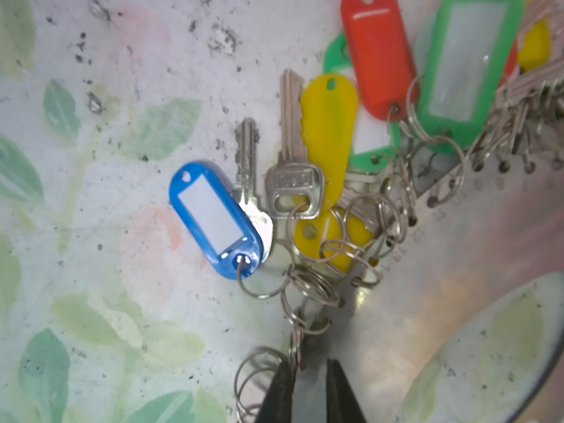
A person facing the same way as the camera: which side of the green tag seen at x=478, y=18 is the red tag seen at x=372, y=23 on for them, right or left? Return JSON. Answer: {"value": "left"}
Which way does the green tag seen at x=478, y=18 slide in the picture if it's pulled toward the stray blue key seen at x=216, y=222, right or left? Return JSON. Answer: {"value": "left"}
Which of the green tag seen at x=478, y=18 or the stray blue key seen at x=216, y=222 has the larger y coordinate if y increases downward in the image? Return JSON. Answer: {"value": "the stray blue key"}
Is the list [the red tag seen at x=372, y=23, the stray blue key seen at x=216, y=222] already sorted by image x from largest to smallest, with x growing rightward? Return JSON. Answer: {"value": "yes"}
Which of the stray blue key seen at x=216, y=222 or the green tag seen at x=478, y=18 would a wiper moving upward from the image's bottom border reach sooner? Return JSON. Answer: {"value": "the stray blue key"}
